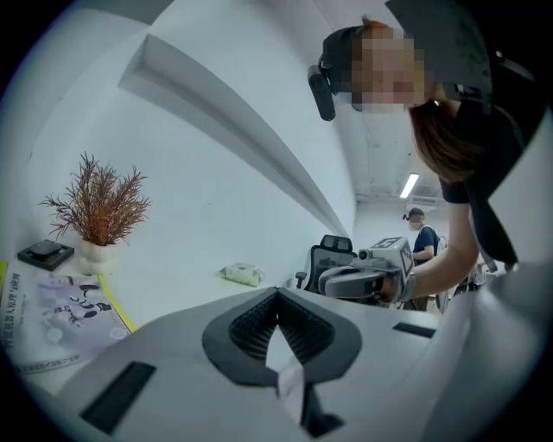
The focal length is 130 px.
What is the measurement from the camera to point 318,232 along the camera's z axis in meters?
1.711

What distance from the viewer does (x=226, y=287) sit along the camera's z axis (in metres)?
0.418

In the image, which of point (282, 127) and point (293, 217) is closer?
point (282, 127)

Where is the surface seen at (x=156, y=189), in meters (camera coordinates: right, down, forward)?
(-0.432, -0.119, 0.367)

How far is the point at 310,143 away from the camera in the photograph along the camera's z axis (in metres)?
0.963

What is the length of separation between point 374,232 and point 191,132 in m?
4.797

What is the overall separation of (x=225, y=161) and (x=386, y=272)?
71.4 centimetres

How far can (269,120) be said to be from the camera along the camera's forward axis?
1.861 feet

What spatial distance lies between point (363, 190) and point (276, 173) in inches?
159.53

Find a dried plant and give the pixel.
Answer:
(97, 206)

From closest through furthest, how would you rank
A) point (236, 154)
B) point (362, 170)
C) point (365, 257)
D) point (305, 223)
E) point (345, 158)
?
point (365, 257) < point (236, 154) < point (305, 223) < point (345, 158) < point (362, 170)

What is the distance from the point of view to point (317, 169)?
43.18 inches

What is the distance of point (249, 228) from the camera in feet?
2.442

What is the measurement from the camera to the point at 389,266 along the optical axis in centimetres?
16.7

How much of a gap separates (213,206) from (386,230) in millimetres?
4746

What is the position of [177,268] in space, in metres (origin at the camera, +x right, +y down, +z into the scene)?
(-0.394, 0.187, 0.431)

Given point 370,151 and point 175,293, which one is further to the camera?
point 370,151

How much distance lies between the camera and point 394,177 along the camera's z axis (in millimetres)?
2689
